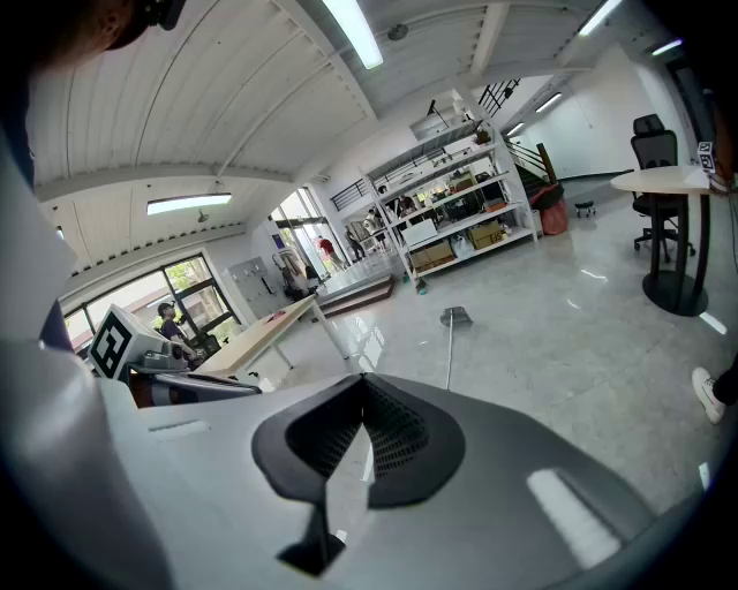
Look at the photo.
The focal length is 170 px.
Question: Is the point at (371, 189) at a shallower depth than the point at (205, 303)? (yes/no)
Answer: Yes

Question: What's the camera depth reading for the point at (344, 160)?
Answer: 6.22 m

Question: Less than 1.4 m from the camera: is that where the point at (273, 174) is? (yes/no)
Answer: No

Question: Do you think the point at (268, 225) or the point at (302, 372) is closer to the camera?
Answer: The point at (302, 372)

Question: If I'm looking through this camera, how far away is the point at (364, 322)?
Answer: 2.28 m

